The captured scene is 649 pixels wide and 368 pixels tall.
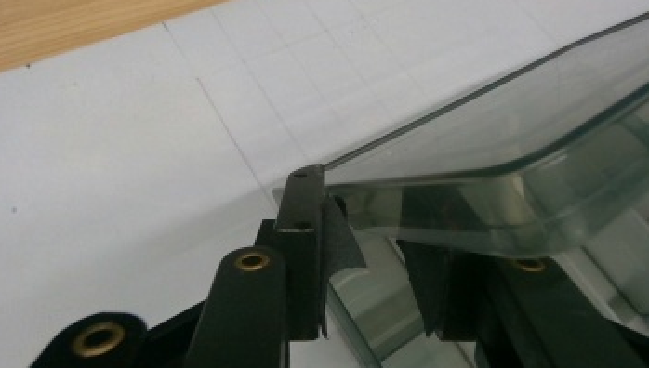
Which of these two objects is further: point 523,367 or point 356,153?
point 356,153

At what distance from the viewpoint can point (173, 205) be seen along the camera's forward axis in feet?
0.678

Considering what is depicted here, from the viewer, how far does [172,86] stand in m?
0.235

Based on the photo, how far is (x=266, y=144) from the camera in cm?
22.8

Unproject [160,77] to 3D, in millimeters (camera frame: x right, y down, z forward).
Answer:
(-96, -63, 237)

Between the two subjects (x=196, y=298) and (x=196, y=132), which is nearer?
(x=196, y=298)

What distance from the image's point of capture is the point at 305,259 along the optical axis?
8.0 centimetres

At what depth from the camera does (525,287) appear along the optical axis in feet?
0.220

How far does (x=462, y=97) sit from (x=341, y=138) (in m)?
0.089

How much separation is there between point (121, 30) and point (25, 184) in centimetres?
12.8

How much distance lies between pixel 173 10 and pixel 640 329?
348 mm

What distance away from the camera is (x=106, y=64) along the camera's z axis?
236 millimetres

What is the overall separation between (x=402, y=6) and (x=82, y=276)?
0.851 feet

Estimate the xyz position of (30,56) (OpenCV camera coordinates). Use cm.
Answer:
(-18.7, -8.1, 25.5)

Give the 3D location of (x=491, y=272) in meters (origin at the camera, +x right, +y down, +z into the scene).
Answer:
(0.031, 0.016, 0.074)

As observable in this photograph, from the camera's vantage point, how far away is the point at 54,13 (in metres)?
0.270

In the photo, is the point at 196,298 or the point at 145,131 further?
the point at 145,131

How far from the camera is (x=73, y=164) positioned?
208mm

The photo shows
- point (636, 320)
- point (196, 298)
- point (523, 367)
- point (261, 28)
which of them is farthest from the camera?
point (261, 28)

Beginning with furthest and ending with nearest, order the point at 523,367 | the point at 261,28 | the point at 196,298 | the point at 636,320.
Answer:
the point at 261,28, the point at 636,320, the point at 196,298, the point at 523,367

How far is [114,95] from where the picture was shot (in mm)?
228

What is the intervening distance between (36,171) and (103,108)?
4.7 cm

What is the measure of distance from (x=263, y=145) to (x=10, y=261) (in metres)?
0.131
